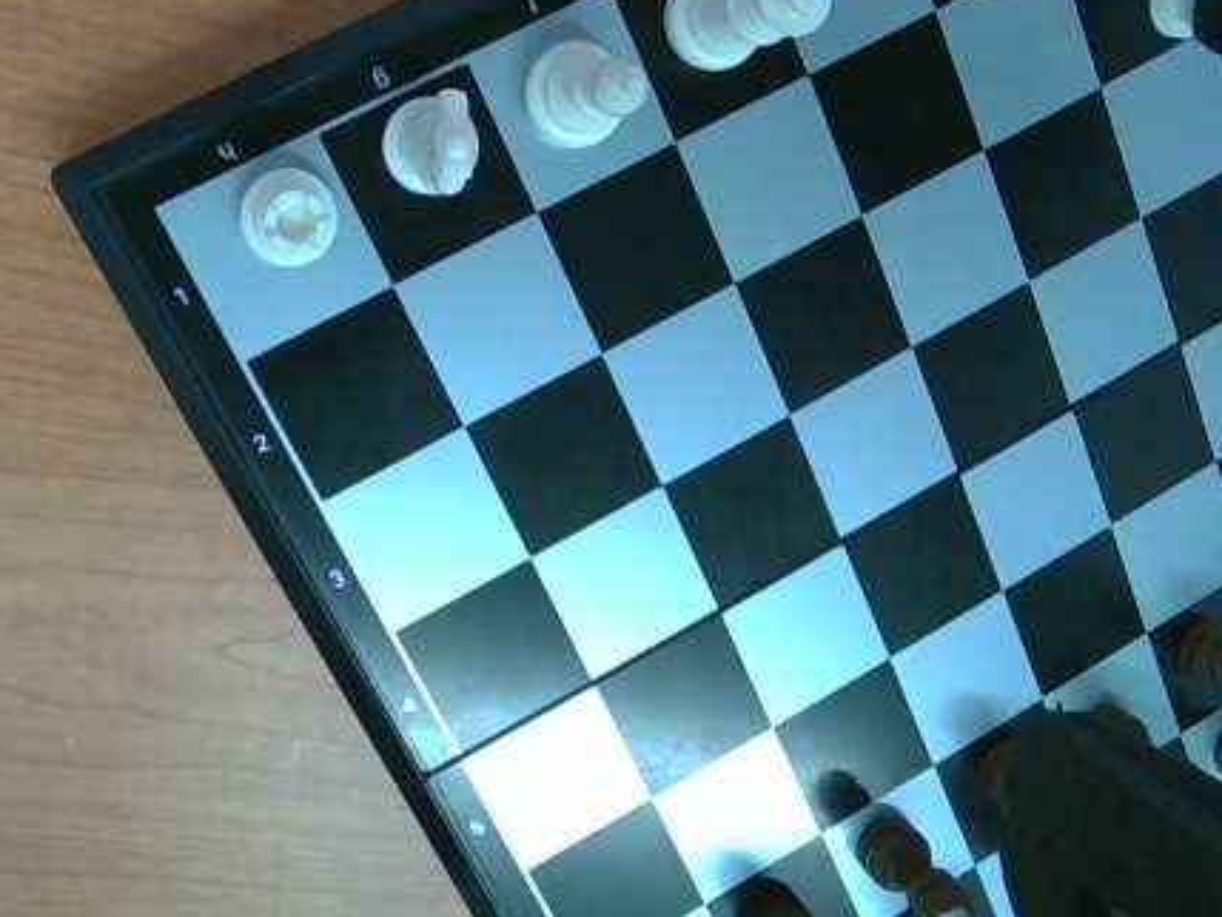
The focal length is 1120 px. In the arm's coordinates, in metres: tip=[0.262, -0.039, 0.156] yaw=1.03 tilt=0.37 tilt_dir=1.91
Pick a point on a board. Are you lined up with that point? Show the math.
Board: at (525, 317)
Going straight down, the gripper lands at: (338, 458)
Offset right in the image ≈ 0.037 m
Offset up in the image ≈ 0.027 m
Image right, in the arm's axes = (cos(yaw), sin(yaw)) = (cos(1.03), sin(1.03)) = (0.515, 0.857)
Image up, in the arm's axes = (-sin(yaw), cos(yaw)) = (-0.857, 0.515)
Move = offset right × image right + offset up × image up = 0.037 × (0.515, 0.857) + 0.027 × (-0.857, 0.515) = (-0.004, 0.046) m
New position = tip + move = (0.262, -0.039) + (-0.004, 0.046) = (0.258, 0.007) m
Distance to move = √((-0.004)² + 0.046²) = 0.046 m
Lined up (within 0.02 m)? 0.046 ≥ 0.02, so no
